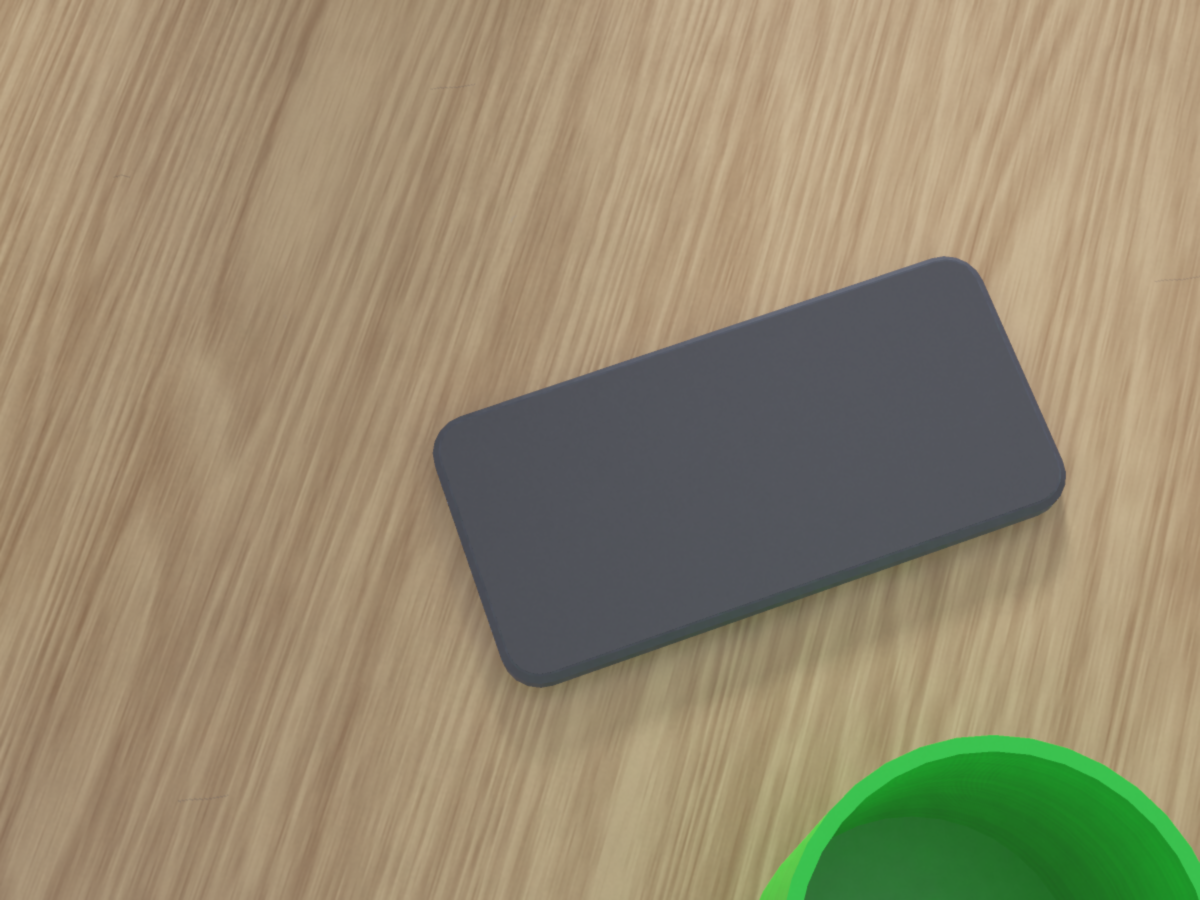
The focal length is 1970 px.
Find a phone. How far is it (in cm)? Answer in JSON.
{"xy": [745, 470], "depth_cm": 47.4}
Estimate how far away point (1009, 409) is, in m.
0.48
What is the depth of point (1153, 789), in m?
0.46
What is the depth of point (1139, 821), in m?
0.36
